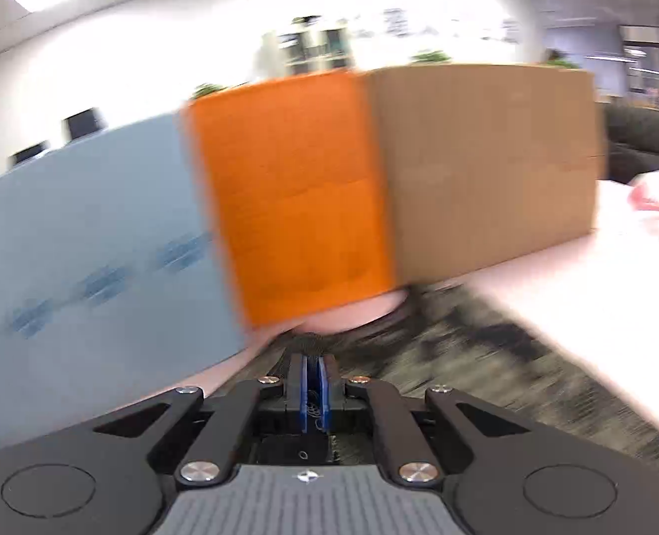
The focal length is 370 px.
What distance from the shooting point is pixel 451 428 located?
0.08m

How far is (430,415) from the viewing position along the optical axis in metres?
0.09

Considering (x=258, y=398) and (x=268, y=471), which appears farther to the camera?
(x=258, y=398)

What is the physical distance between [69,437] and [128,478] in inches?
0.82

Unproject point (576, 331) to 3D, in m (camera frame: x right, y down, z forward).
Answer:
(0.270, 0.066, 0.334)

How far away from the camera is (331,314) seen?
450 mm

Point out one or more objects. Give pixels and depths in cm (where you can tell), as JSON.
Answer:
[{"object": "blurred garment", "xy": [482, 363], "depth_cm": 32.7}, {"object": "blue panel", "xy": [59, 248]}]

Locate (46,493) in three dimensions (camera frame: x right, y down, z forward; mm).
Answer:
(-49, 39, 41)

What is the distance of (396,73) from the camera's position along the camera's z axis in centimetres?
35.0

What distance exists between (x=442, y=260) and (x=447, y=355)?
0.16m

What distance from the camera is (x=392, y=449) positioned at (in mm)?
68

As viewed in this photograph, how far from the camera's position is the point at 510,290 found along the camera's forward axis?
432 millimetres

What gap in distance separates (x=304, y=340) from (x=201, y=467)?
13.70 inches

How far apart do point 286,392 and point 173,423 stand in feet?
0.13

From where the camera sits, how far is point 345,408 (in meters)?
0.10

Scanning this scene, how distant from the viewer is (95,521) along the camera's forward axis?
0.04m

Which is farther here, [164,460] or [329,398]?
[329,398]

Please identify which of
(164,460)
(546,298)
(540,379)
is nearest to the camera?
(164,460)
